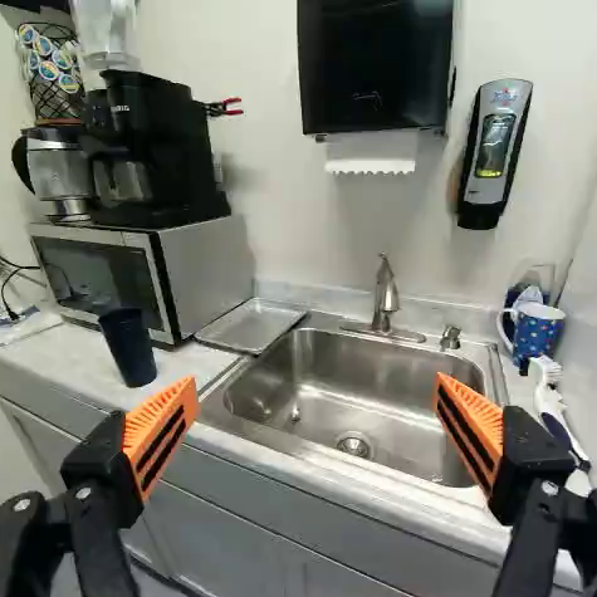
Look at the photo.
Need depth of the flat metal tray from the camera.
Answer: Approximately 89.5 centimetres
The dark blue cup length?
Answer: Approximately 17.4 centimetres
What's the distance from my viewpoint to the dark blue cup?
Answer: Approximately 61.2 centimetres
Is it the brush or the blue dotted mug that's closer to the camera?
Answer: The brush
